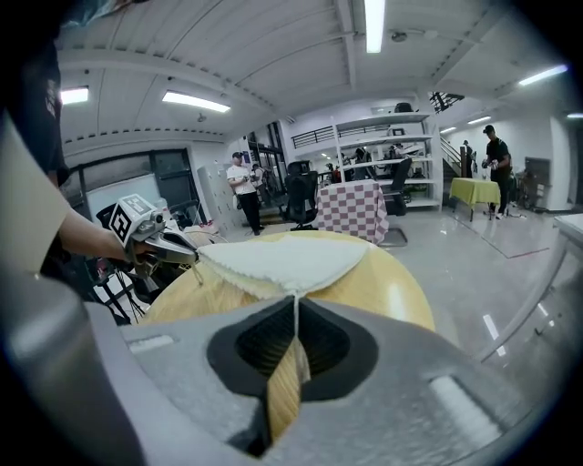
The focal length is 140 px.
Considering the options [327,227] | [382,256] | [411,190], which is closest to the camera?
[382,256]

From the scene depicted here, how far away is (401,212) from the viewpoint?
1.278m

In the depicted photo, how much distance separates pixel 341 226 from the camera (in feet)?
4.830

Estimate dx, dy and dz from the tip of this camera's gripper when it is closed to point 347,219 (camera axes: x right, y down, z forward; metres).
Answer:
(0.563, -0.147, 1.307)

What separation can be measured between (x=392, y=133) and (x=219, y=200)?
4.088m

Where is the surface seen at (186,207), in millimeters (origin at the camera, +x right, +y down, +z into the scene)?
(-2862, -543, 3052)

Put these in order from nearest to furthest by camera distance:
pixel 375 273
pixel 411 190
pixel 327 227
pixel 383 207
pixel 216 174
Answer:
1. pixel 375 273
2. pixel 383 207
3. pixel 327 227
4. pixel 411 190
5. pixel 216 174

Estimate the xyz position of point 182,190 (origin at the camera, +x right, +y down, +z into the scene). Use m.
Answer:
(-2.942, -0.993, 2.950)

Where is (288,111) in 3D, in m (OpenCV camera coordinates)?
(-0.170, -2.853, 2.758)

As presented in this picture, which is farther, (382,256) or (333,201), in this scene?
(333,201)

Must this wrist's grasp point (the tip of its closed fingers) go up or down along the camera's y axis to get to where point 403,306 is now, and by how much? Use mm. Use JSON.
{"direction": "down", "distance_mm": 61}

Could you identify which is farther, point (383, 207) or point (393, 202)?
point (393, 202)

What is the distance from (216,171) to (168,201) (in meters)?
1.410

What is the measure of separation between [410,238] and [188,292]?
85.18 inches

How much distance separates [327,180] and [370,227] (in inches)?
173.68

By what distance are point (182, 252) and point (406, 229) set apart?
2.373 meters

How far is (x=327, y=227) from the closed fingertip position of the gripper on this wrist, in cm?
148.6

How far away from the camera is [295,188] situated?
1779mm

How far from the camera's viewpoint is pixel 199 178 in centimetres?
304.5

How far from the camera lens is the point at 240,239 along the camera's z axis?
9.490 ft

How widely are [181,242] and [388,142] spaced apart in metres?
3.396

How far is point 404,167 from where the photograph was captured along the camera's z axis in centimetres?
123.7

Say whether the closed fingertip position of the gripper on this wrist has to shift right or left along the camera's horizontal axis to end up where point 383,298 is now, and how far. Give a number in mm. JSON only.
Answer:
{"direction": "right", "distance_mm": 143}

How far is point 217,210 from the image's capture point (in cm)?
321.6

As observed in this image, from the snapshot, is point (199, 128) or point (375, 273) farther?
point (199, 128)

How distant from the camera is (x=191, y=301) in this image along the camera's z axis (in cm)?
24.7

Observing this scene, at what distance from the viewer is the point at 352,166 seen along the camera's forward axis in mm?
2321
